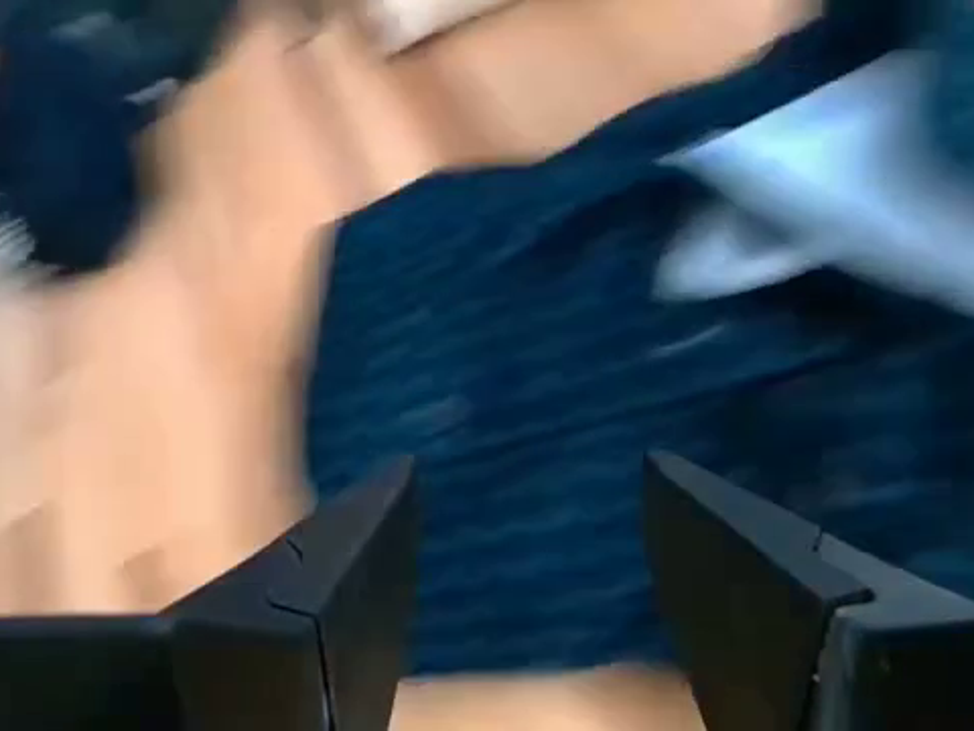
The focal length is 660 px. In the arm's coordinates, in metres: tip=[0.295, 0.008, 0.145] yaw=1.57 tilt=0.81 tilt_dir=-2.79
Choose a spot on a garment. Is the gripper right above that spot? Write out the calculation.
Garment: at (512, 366)
Spot straight below the gripper: (627, 556)
Error right in the picture: about -0.038 m
Error up in the picture: about 0.072 m
Picture right, in the arm's axes = (cos(yaw), sin(yaw)) = (cos(1.57), sin(1.57)) = (0.001, 1.000)
Picture up, in the arm's axes = (-sin(yaw), cos(yaw)) = (-1.000, 0.001)
Move = error right * picture right + error up * picture up = -0.038 * (0.001, 1.000) + 0.072 * (-1.000, 0.001) = (-0.072, -0.038) m
Goal = tip + move = (0.295, 0.008) + (-0.072, -0.038) = (0.223, -0.030) m
Length of the move = sqrt((-0.072)^2 + (-0.038)^2) = 0.081 m
Lined up (within 0.02 m)? 0.081 >= 0.02, so no
